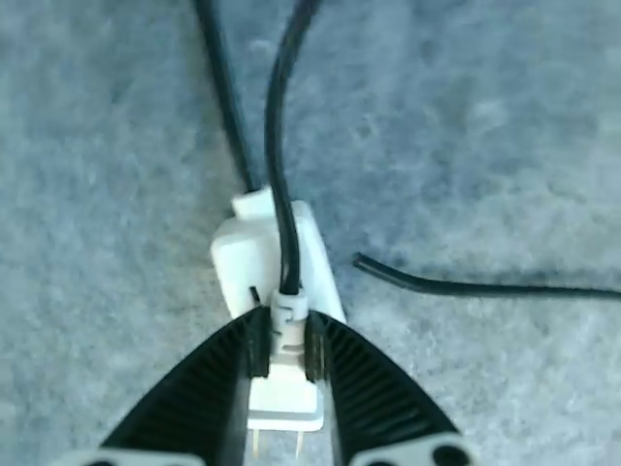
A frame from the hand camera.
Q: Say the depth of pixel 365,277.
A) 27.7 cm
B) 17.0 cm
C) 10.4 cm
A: B) 17.0 cm
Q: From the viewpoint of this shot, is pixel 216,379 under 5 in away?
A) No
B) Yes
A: B) Yes
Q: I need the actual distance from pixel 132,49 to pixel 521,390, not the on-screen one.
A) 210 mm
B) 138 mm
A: A) 210 mm
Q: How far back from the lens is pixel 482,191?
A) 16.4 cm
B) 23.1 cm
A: A) 16.4 cm
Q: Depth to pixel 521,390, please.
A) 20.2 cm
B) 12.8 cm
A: A) 20.2 cm
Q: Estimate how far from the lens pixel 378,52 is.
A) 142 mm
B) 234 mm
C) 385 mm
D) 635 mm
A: A) 142 mm
